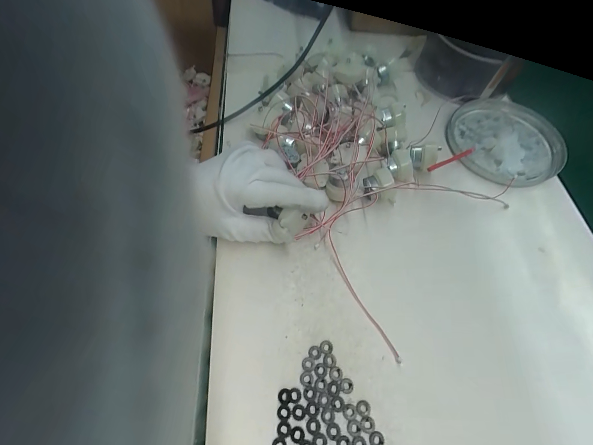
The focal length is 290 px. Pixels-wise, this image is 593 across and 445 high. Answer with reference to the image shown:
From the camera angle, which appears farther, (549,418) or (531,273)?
(531,273)

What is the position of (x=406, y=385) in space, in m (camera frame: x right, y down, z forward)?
(0.087, 0.129, 0.231)

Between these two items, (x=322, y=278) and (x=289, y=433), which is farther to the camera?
(x=322, y=278)

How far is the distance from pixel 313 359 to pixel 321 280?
0.217 feet

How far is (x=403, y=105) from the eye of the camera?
342 millimetres

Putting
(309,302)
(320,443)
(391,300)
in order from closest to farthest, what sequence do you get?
1. (320,443)
2. (309,302)
3. (391,300)

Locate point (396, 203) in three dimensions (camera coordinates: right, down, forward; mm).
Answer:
(104, -20, 305)

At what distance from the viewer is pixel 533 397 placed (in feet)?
0.761

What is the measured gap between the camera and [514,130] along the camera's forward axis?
36.2 cm

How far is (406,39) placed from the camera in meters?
0.478

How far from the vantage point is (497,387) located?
9.40 inches

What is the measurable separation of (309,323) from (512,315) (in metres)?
0.186

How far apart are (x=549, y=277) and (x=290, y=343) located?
0.253 metres

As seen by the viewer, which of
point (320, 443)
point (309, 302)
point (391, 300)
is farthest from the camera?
point (391, 300)

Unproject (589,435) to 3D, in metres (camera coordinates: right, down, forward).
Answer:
(0.220, 0.159, 0.219)

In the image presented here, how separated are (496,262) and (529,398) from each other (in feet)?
0.374

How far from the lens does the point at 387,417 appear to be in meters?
0.218

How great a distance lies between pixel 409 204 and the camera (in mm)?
303

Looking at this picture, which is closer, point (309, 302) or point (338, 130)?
point (309, 302)

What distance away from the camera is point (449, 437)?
216 mm

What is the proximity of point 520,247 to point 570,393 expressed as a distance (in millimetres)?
125

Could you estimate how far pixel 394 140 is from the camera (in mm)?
320

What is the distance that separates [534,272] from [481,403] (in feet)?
0.442
